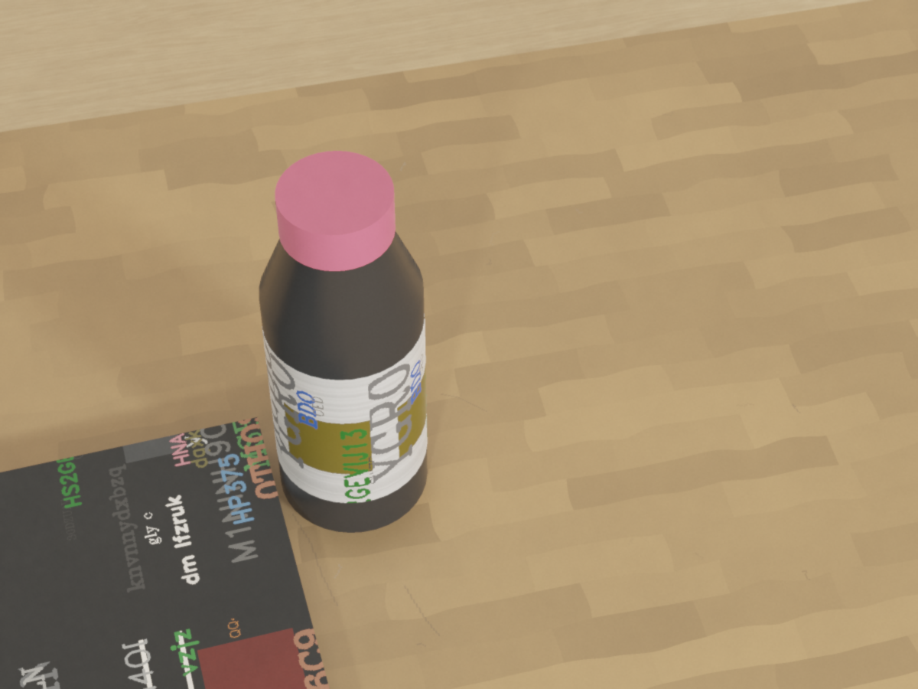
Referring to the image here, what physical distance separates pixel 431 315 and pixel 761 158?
0.14 metres

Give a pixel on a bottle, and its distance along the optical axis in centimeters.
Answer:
(345, 346), 48.2 centimeters

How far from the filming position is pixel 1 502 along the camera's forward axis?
0.54 meters

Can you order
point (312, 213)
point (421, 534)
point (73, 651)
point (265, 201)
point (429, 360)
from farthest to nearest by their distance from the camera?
point (265, 201) > point (429, 360) > point (421, 534) > point (73, 651) > point (312, 213)

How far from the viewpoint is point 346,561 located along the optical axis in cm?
53.9

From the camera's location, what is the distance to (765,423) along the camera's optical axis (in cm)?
57.1

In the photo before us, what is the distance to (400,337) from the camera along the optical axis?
48.9 centimetres

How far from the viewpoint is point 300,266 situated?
1.557ft

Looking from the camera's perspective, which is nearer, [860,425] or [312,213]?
[312,213]

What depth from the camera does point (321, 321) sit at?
1.572ft

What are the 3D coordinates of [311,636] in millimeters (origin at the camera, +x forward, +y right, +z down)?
(510, -40, 80)

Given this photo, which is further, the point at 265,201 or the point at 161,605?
the point at 265,201

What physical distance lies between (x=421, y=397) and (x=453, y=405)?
2.21 inches

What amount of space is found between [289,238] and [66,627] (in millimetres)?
130

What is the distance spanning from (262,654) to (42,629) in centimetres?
6.1

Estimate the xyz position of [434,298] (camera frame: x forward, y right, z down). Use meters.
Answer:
(0.605, -0.008, -0.015)

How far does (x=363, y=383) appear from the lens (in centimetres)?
49.4

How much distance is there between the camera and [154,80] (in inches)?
72.14
